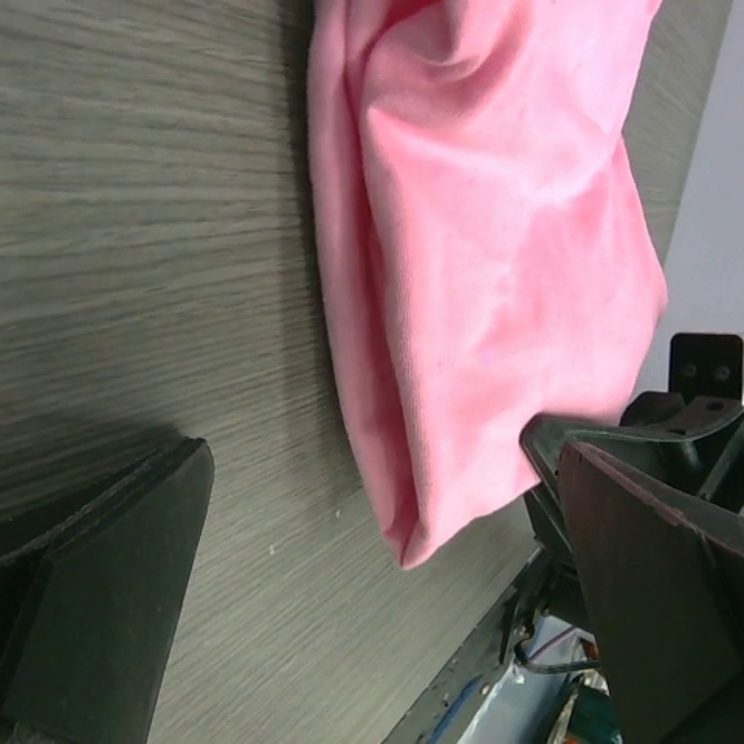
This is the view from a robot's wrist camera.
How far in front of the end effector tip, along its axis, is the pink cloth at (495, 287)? 6.7cm
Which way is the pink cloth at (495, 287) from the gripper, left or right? right
